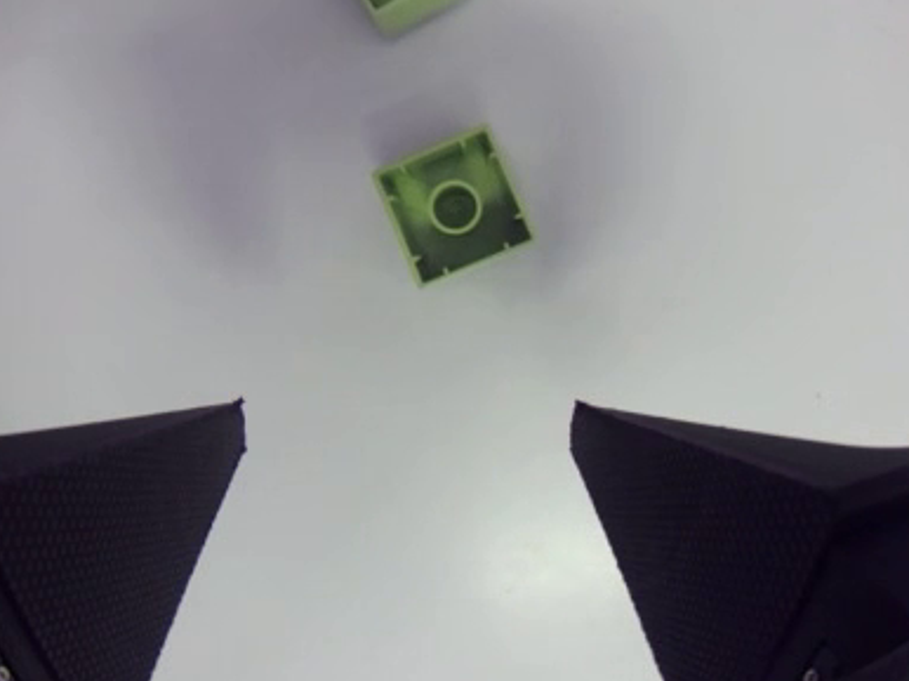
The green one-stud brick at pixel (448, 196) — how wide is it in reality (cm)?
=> Roughly 3.1 cm.
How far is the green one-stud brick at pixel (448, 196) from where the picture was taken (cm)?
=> That's 13.5 cm.
